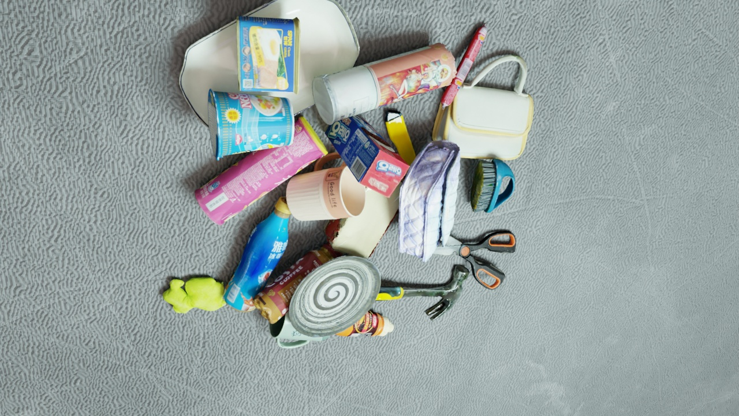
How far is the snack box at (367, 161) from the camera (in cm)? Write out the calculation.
Opposite edges: (335, 121), (396, 187)
Real size across the view ≈ 13.5 cm
Size in the image = √((396 - 335)² + (187 - 121)²) = 90 px
Focal length ≈ 530 px
Depth = focal length · real size / size in the image = 530 · 13.5 / 90 = 79.5 cm
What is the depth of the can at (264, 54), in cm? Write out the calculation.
Opposite edges: (268, 17), (268, 91)
Real size across the view ≈ 10.2 cm
Size in the image = 91 - 17 = 74 px
Depth = focal length · real size / size in the image = 530 · 10.2 / 74 = 73.1 cm
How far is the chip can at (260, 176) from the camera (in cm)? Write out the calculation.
Opposite edges: (204, 212), (316, 133)
Real size across the view ≈ 21.8 cm
Size in the image = √((316 - 204)² + (212 - 133)²) = 137 px
Depth = focal length · real size / size in the image = 530 · 21.8 / 137 = 84.3 cm
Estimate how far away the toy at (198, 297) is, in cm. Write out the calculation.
Opposite edges: (162, 297), (224, 292)
Real size across the view ≈ 11.0 cm
Size in the image = √((224 - 162)² + (297 - 292)²) = 62 px
Depth = focal length · real size / size in the image = 530 · 11.0 / 62 = 94.0 cm
